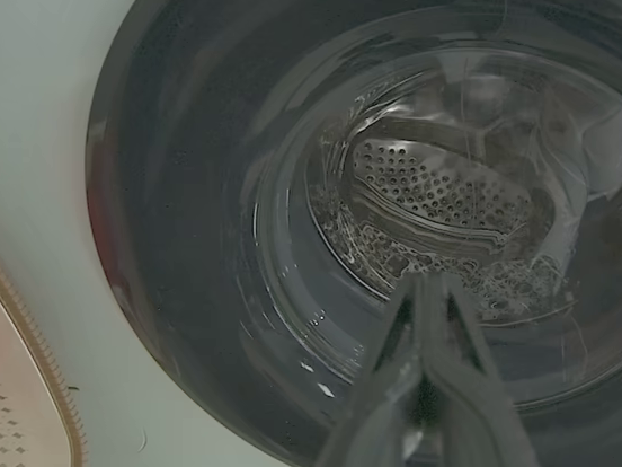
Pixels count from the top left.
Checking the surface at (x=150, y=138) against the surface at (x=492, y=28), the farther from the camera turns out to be the surface at (x=150, y=138).
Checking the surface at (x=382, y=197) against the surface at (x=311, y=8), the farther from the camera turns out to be the surface at (x=382, y=197).
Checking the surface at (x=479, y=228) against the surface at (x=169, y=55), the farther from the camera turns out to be the surface at (x=479, y=228).
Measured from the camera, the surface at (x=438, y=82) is thirty-four centimetres away.
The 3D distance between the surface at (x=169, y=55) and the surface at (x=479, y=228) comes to twenty-three centimetres.
